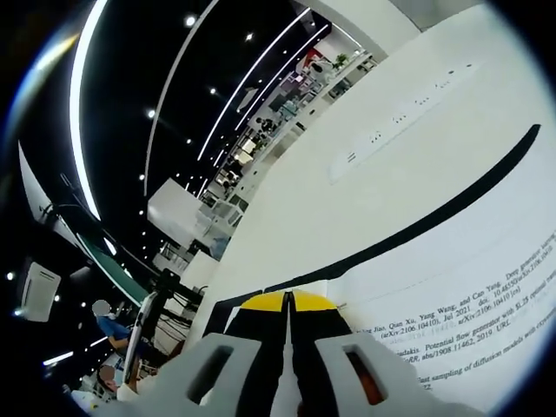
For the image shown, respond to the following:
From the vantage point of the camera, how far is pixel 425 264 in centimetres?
6.2

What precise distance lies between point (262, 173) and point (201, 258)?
136.1 cm

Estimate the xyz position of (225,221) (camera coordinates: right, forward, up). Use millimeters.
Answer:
(-1086, 3231, -151)

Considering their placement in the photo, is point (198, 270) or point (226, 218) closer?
point (198, 270)

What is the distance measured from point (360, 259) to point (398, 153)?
10.4 centimetres

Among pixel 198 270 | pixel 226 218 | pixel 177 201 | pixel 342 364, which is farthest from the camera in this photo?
pixel 177 201

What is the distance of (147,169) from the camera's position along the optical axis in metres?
2.97

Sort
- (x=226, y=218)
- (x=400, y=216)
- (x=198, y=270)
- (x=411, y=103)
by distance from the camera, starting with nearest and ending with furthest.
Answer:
(x=400, y=216) → (x=411, y=103) → (x=198, y=270) → (x=226, y=218)

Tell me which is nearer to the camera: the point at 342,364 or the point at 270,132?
the point at 342,364

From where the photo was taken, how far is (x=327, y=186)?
0.23m

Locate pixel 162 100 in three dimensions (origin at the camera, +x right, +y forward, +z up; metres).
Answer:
(-1.888, 1.972, 1.740)

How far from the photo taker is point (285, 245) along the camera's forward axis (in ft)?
0.72

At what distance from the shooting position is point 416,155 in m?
0.12

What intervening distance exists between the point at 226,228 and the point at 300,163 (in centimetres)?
317.1

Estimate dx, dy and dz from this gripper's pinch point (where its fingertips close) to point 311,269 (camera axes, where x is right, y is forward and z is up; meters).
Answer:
(0.018, 0.023, 0.014)

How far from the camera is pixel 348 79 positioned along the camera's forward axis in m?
3.37

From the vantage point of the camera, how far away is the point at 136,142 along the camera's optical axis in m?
2.30

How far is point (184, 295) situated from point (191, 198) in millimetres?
4388

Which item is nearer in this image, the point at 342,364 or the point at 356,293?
the point at 342,364

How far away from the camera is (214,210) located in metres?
3.20

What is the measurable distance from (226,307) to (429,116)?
357 mm

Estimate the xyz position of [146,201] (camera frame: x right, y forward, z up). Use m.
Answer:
(-3.619, 3.802, 0.284)

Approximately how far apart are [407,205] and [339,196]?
88mm

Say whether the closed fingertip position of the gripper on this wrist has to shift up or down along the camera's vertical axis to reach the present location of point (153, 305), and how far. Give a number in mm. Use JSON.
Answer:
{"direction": "down", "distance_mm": 153}

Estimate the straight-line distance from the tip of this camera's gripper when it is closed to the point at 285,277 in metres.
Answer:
0.05

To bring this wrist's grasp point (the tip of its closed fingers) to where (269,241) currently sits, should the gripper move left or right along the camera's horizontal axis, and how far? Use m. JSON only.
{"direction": "left", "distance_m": 0.027}

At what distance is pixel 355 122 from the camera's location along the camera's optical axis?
0.28m
